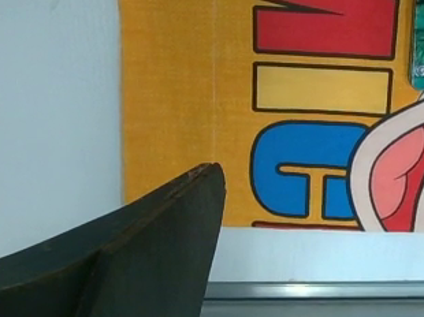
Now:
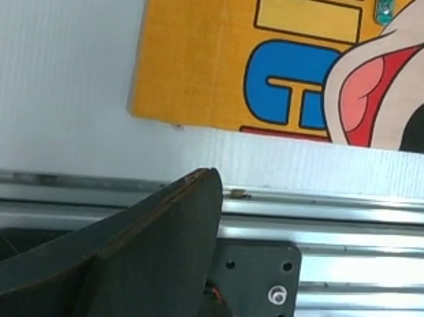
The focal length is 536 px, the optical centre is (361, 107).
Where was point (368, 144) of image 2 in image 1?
[411, 229]
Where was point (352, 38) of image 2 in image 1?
[381, 109]
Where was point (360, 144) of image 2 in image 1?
[400, 230]
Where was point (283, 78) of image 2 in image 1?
[298, 164]
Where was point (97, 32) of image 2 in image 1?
[72, 135]
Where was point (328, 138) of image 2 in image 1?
[360, 228]
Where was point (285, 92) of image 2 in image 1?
[301, 180]
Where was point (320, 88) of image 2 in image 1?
[345, 171]
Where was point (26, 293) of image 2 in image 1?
on the gripper
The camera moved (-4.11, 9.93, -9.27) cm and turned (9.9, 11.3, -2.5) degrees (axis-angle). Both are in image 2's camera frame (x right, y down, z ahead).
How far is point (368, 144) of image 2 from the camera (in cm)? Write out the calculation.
In image 1: (411, 229)
Lens distortion: small
Without the rotation = (411, 229) rotated by (-9.9, -11.3, 2.5) degrees = (297, 332)
Shift in y = 332 - 144 = 188 px
Pixels from centre = 332 - 107 = 225 px
Depth = (focal length * move down - pixels from centre * move ahead) / shift = (536 * 9.93 - 225 * (-9.27)) / 188 = (5322.48 - (-2085.75)) / 188 = 7408.23 / 188 = 39.4 cm
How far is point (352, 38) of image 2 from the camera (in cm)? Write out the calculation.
In image 1: (381, 109)
Lens distortion: small
Without the rotation = (381, 109) rotated by (-9.9, -11.3, 2.5) degrees = (272, 202)
Shift in y = 202 - 38 = 164 px
Pixels from centre = 202 - 107 = 95 px
Depth = (focal length * move down - pixels from centre * move ahead) / shift = (536 * 9.93 - 95 * (-9.27)) / 164 = (5322.48 - (-880.65)) / 164 = 6203.13 / 164 = 37.8 cm
